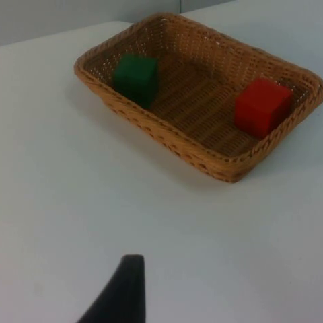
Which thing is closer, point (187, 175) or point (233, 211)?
point (233, 211)

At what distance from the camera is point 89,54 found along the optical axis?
1.872 ft

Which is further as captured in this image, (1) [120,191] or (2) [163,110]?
(2) [163,110]

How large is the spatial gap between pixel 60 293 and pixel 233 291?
6.76 inches

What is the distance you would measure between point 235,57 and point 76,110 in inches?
9.25

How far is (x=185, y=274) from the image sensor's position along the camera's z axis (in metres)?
0.421

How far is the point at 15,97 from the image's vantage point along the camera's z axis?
2.021ft

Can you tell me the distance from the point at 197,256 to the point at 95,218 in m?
0.123

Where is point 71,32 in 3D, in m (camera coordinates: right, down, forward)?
(-0.158, -0.225, 0.727)

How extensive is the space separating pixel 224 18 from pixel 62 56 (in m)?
0.291

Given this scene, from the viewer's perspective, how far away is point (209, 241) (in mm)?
446

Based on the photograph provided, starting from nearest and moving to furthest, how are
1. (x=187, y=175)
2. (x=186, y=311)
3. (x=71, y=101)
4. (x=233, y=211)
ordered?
(x=186, y=311) → (x=233, y=211) → (x=187, y=175) → (x=71, y=101)

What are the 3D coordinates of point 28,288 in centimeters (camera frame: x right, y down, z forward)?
(-13.5, 12.9, 41.7)

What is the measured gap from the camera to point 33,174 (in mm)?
517

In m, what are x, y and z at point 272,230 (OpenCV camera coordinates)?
(0.120, 0.075, 0.452)

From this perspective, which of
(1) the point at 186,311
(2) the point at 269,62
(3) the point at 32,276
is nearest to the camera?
(1) the point at 186,311

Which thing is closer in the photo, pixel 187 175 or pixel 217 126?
pixel 187 175

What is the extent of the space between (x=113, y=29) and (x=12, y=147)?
300 millimetres

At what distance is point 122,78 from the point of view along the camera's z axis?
540 millimetres

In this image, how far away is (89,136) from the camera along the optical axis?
0.557 m

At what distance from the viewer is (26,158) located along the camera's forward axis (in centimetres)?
53.4

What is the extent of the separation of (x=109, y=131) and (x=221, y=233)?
212mm

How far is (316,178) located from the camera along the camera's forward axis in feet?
1.628
